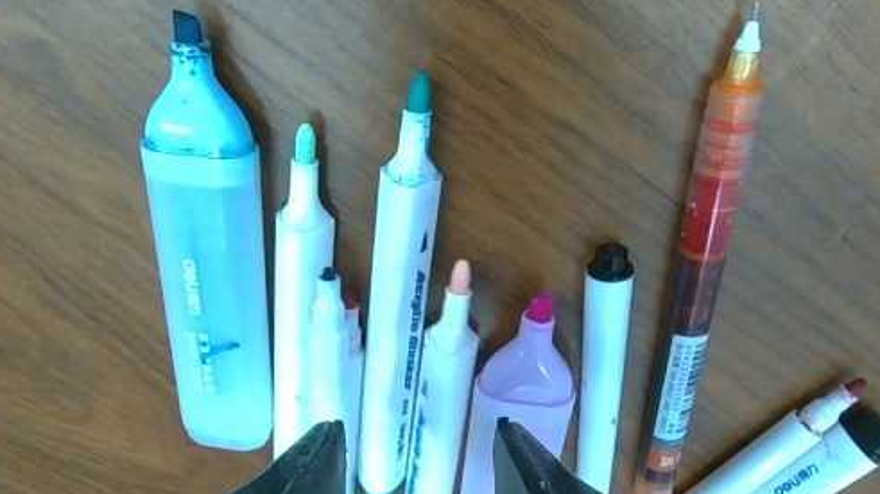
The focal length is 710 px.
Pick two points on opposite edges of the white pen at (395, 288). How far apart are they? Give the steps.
Physical size ≈ 1.2 cm
Edges: (370, 285), (425, 292)
Apparent size = √((425 - 370)² + (292 - 285)²) = 55 px
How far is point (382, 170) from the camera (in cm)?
14.3
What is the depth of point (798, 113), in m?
0.132
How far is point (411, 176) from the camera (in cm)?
14.0
